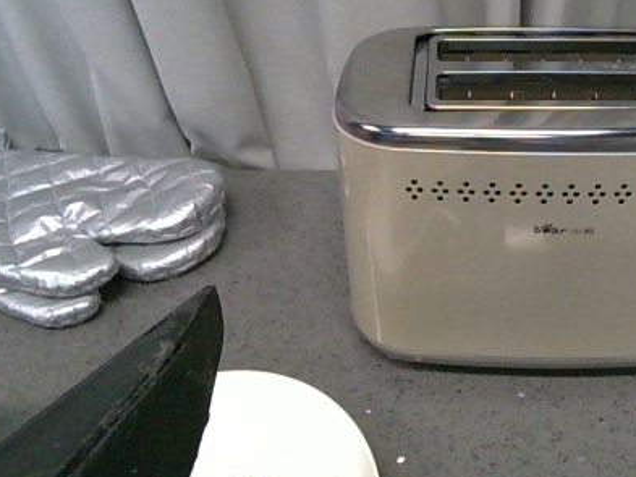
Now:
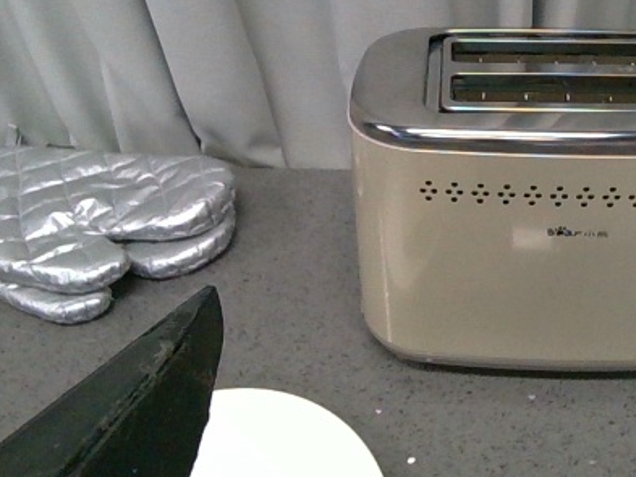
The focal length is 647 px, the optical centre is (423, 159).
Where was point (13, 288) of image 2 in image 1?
[1, 293]
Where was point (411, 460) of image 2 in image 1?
[401, 459]
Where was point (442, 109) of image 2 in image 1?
[428, 108]
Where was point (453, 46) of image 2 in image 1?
[440, 45]
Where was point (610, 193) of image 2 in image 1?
[596, 190]
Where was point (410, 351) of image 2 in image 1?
[399, 351]
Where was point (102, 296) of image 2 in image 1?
[91, 300]
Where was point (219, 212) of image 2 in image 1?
[208, 214]
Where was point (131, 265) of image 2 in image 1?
[120, 268]
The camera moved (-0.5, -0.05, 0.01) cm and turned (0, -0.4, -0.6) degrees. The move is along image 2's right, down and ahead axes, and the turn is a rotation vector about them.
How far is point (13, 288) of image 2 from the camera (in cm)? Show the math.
Same point in image 1: (1, 293)
Lens distortion: small
Without the rotation = (1, 293) rotated by (0, 0.4, 0.6) degrees = (6, 288)
Parallax in x = 6 - 13 = -7 px, too small to triangulate
Depth by eye ≈ 45.4 cm
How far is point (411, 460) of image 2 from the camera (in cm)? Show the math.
Same point in image 1: (401, 459)
Lens distortion: small
Without the rotation = (401, 459) rotated by (0, 0.4, 0.6) degrees = (402, 459)
Parallax in x = 402 - 411 = -9 px, too small to triangulate
Depth by eye ≈ 36.2 cm
